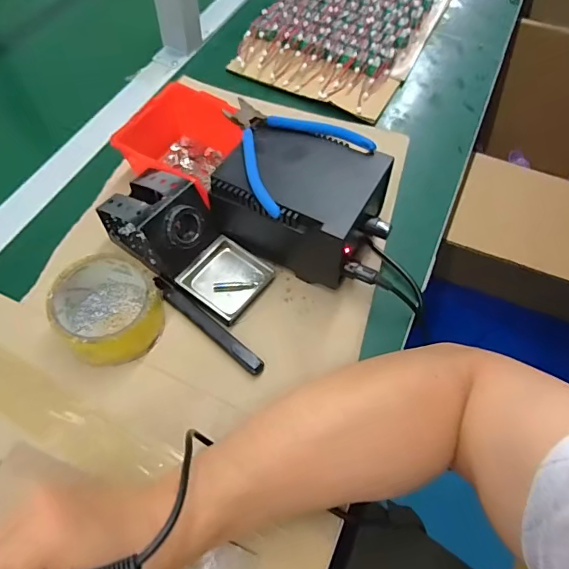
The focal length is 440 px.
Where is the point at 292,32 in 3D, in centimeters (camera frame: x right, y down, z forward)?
(1.1, -35.2, 61.5)

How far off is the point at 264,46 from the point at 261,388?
0.465 meters

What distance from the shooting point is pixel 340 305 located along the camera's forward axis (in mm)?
429

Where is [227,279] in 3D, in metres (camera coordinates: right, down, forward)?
(-0.056, -0.005, 0.430)

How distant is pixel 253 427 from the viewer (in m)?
0.301

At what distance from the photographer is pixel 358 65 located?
592 millimetres

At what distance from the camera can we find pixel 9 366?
1.250ft

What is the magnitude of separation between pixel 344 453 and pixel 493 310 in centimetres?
72.4

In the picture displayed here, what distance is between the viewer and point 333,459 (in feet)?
1.006

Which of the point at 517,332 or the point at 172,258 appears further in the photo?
the point at 517,332

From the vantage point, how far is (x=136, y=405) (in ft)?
1.226

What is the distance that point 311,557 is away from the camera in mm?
325

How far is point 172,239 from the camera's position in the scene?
38.9 cm

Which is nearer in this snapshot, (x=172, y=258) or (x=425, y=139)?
(x=172, y=258)

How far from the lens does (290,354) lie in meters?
0.401

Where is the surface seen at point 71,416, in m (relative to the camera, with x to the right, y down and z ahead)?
(-0.175, 0.109, 0.363)

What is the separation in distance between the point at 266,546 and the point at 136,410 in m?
0.148

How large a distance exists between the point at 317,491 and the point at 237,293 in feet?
0.630

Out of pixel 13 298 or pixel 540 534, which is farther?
pixel 13 298

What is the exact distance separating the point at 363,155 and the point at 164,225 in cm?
19.3

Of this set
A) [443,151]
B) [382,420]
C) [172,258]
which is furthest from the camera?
[443,151]

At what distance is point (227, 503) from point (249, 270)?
22.2 centimetres

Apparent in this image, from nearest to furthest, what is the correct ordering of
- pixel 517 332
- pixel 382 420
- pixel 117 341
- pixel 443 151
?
pixel 382 420 < pixel 117 341 < pixel 443 151 < pixel 517 332
